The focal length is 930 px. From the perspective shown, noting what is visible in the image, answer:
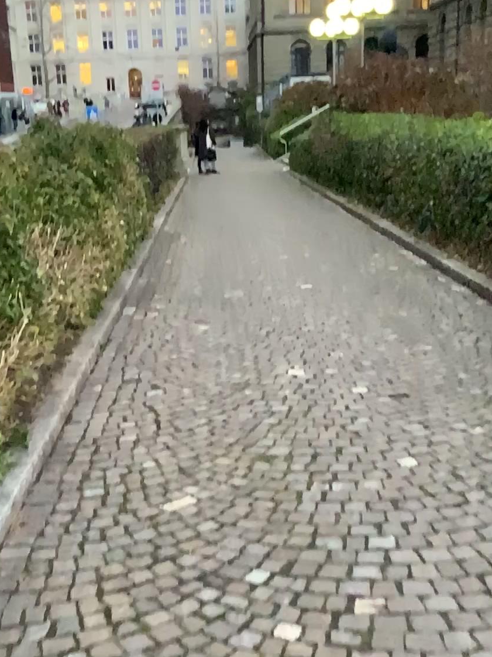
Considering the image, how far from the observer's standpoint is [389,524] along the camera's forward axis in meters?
3.37

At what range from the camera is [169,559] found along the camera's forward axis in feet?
10.4

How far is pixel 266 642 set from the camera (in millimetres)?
2607

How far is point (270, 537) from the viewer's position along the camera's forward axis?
10.9 feet

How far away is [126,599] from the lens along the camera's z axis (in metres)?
2.91

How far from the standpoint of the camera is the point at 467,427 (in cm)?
434

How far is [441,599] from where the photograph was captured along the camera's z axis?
2813mm

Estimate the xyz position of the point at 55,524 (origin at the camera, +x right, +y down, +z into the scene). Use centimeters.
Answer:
(-74, 76, 353)

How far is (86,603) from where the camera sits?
9.50 ft

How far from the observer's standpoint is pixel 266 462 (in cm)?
402
